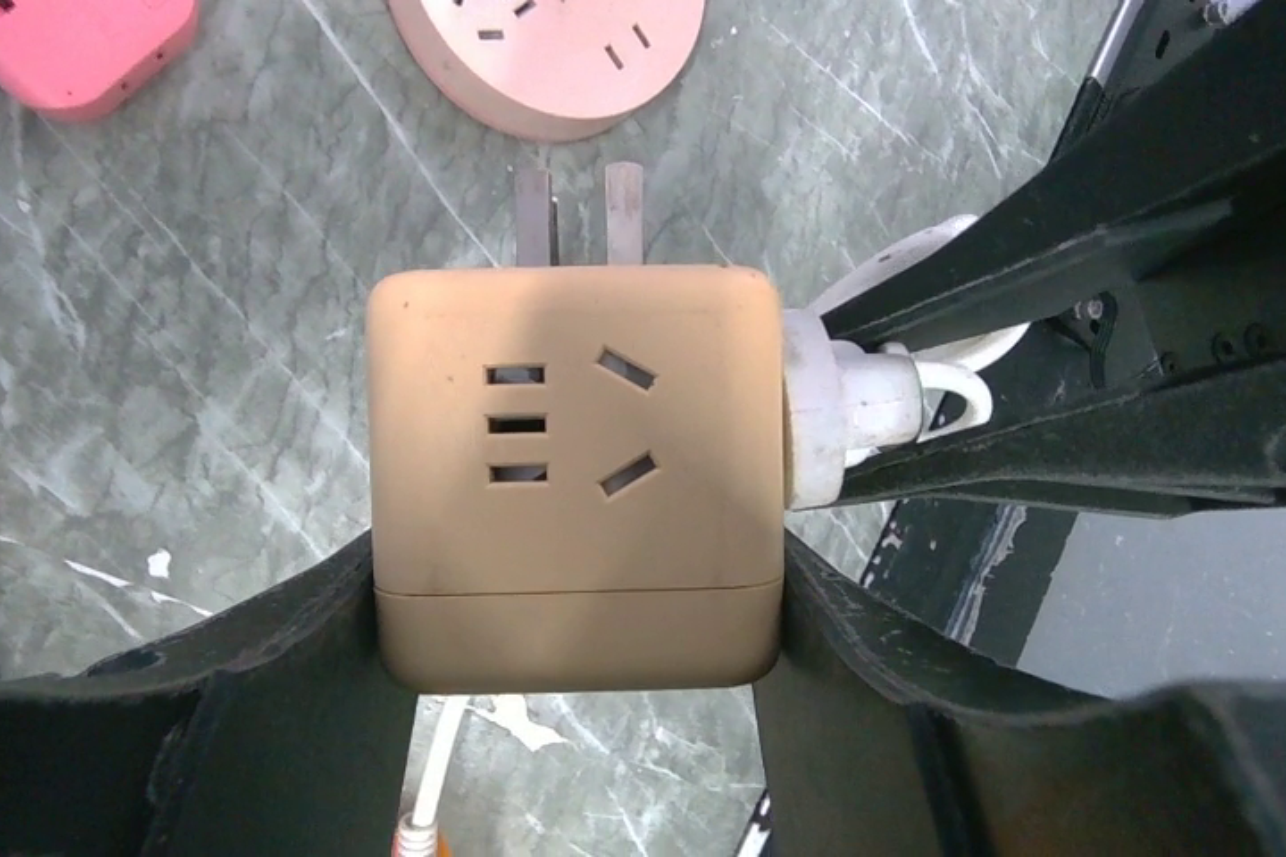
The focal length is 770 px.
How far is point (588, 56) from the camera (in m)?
0.241
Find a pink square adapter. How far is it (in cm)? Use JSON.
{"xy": [66, 52], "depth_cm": 19.5}
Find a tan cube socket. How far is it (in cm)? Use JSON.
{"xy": [577, 411], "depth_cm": 9.9}
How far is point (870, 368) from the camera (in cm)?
12.1
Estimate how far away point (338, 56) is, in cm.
23.6
